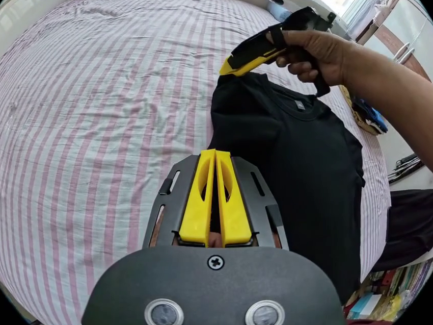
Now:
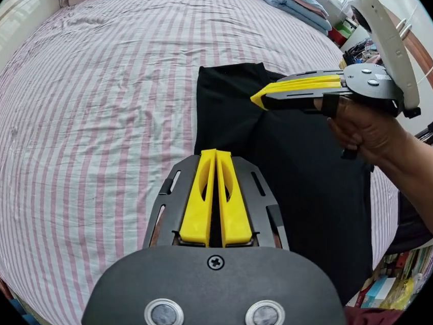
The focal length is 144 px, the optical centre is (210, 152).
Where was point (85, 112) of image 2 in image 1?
[89, 97]
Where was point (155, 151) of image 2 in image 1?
[157, 144]
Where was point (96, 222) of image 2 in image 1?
[87, 209]
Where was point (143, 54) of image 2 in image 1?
[153, 50]
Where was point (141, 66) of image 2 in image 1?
[150, 61]
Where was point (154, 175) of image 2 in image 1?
[153, 167]
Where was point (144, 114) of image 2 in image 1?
[149, 106]
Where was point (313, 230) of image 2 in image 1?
[304, 236]
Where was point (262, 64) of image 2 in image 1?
[265, 74]
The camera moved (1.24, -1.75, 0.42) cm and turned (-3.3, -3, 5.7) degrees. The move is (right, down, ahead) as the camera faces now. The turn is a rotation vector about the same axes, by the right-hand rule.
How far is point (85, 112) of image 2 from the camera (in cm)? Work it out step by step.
Same point in image 1: (89, 97)
Lens distortion: too large to triangulate
Estimated depth ≈ 22.1 cm
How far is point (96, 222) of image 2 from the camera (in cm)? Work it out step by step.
Same point in image 1: (87, 209)
Lens distortion: too large to triangulate
Estimated depth ≈ 16.4 cm
